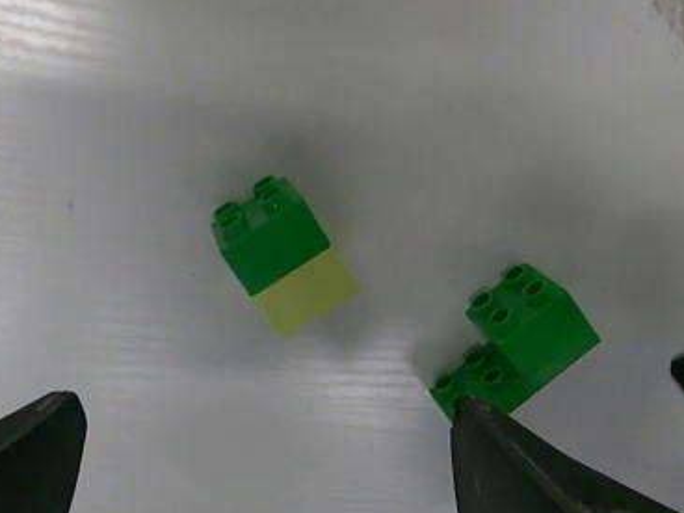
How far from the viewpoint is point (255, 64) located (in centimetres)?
24.5

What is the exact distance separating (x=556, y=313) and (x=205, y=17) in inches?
6.24

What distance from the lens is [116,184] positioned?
24.5 centimetres

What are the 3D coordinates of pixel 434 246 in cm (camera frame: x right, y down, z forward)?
(3.4, -0.3, 28.3)

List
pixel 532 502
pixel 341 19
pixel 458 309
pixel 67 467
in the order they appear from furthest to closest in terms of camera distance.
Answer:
1. pixel 458 309
2. pixel 341 19
3. pixel 67 467
4. pixel 532 502

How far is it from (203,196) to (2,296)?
0.078m

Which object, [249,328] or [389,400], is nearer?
[249,328]

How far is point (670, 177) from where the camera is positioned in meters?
0.301

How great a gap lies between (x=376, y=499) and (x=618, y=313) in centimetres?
13.0

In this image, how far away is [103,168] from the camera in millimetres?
242

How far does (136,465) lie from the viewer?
28.0 cm

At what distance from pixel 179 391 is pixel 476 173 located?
13.9 centimetres

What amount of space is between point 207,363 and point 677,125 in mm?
201

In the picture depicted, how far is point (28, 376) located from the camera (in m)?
0.257

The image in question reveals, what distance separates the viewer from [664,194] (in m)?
0.303

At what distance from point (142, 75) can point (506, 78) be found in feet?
0.415

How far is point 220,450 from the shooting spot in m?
0.288

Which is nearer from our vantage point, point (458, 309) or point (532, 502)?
point (532, 502)

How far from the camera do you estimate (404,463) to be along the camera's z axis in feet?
1.029

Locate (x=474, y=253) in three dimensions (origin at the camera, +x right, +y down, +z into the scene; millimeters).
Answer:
(51, -1, 289)

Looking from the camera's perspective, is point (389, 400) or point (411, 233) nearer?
point (411, 233)

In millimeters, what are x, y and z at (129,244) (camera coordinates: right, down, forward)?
(-74, -4, 252)

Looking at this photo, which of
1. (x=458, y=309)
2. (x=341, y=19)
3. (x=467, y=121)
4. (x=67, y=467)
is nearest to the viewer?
(x=67, y=467)
